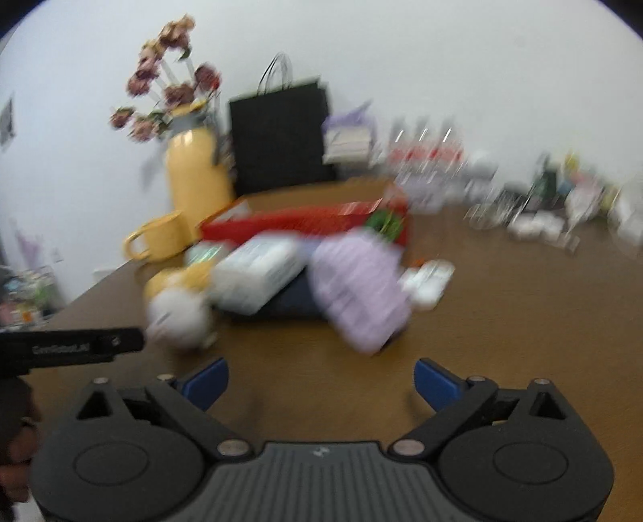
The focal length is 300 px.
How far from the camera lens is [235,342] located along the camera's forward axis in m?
0.27

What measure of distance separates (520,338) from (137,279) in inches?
22.78

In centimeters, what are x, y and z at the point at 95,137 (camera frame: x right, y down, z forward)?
(-90.3, -59.7, 80.7)

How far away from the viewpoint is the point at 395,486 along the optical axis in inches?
1.76

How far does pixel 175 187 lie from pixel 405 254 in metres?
0.49

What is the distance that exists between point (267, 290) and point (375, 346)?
0.11 m

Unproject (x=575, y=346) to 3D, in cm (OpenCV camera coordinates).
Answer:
(22.3, 5.2, 19.1)

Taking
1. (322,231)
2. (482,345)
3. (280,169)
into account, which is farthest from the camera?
(280,169)

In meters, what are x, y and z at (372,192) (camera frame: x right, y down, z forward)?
(0.103, -0.201, 0.601)

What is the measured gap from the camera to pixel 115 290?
1.452 feet

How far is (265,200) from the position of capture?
62.9 cm

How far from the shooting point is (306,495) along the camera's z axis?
4.3 centimetres

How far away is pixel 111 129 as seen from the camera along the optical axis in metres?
0.79

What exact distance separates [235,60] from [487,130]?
707mm

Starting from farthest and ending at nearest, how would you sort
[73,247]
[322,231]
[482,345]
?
[73,247]
[322,231]
[482,345]

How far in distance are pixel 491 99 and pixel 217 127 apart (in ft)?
2.18

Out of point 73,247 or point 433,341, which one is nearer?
point 433,341

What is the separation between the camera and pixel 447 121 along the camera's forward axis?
613 mm

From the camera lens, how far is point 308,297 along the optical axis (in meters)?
0.28

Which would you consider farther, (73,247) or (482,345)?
(73,247)

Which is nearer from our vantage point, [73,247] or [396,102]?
[396,102]

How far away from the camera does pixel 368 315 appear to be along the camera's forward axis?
0.23m

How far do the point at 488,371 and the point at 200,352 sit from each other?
250mm
